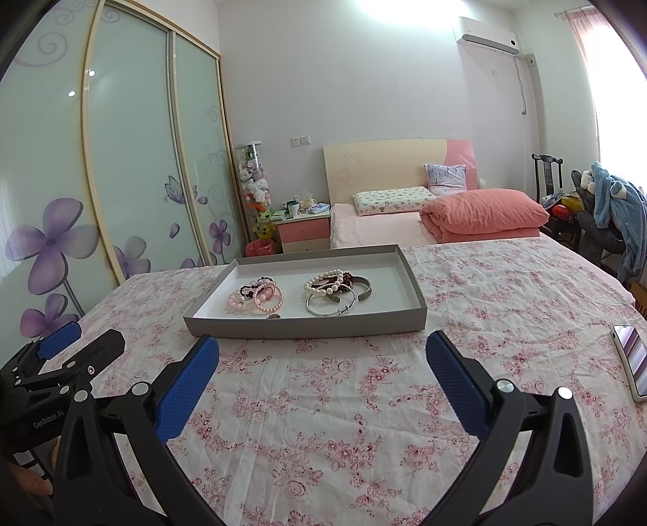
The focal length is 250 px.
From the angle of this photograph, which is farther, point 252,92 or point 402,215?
point 252,92

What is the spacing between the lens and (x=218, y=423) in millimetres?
191

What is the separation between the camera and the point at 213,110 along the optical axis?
178.6 centimetres

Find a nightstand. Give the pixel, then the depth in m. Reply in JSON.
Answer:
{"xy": [303, 231], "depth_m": 2.097}

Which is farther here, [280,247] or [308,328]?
[280,247]

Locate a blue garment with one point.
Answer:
(615, 211)

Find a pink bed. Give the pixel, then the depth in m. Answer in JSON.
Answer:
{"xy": [445, 219], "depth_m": 1.125}

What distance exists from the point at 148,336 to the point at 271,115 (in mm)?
2267

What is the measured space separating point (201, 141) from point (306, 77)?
1.133m

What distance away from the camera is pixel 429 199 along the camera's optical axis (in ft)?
5.860

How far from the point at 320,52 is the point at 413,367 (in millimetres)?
2573

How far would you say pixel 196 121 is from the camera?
1532 mm

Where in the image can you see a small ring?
[274, 317]

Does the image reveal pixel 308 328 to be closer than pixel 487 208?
Yes

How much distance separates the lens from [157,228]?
1.189m

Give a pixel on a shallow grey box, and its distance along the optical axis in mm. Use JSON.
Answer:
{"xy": [307, 328], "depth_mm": 287}

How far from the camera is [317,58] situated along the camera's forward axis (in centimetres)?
176.2

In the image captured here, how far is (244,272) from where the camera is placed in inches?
19.34

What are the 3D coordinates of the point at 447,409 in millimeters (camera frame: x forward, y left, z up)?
(175, -112, -131)

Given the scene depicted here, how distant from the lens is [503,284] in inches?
12.84

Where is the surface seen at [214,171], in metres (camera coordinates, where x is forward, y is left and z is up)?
(1.846, 0.909, 0.761)

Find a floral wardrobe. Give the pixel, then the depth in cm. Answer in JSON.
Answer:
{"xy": [121, 162], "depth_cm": 87.2}

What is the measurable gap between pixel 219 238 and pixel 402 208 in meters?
1.456
